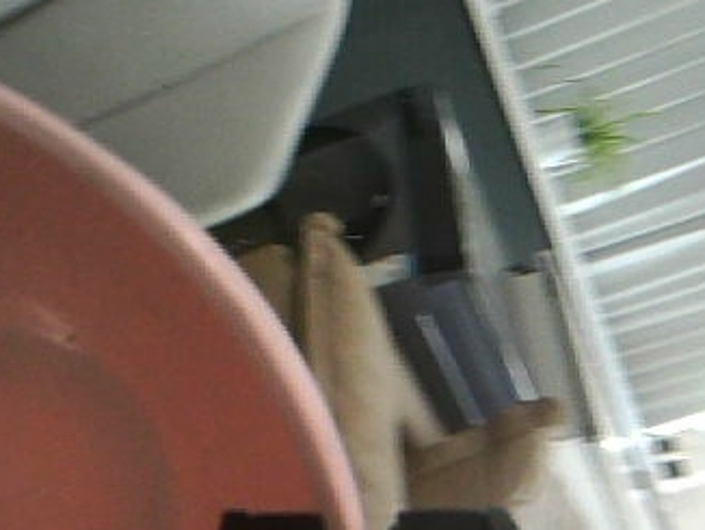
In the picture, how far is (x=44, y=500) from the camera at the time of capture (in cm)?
16.9

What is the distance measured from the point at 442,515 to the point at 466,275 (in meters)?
1.69

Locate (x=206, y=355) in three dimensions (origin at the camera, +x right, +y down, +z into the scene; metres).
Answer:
(-0.020, 0.012, 0.143)

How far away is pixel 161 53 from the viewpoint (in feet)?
3.38

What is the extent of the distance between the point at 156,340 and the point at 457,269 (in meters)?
1.67

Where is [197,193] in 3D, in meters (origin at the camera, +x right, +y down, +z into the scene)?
(-0.150, -0.069, 1.037)

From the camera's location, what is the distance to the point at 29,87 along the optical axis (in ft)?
3.36

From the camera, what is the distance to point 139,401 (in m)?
0.16

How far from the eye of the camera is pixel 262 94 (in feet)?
3.42

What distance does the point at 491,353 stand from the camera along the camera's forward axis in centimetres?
178.6

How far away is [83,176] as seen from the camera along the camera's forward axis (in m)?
0.12

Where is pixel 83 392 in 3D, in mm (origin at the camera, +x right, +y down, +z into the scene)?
(-41, 20, 163)

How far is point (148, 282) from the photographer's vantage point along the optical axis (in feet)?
0.46

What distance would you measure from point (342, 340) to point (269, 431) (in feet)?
4.50

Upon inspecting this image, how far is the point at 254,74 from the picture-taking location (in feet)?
3.42

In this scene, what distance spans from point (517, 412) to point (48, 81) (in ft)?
2.95
